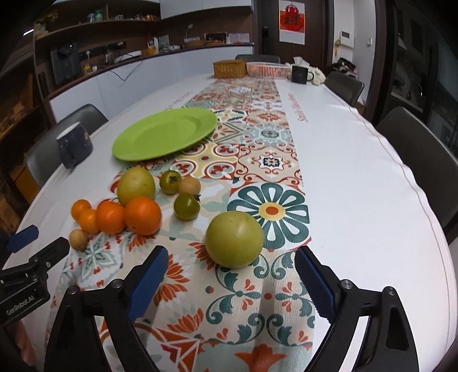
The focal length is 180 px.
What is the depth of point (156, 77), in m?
1.295
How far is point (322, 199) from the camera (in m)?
0.200
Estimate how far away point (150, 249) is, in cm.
16.3
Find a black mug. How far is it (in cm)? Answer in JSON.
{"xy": [299, 74], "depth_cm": 67.9}
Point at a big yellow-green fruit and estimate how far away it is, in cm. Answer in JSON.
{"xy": [136, 185], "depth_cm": 17.2}
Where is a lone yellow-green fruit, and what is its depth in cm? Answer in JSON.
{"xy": [234, 238], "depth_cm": 12.8}
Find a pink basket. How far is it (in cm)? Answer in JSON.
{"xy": [268, 69], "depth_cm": 74.1}
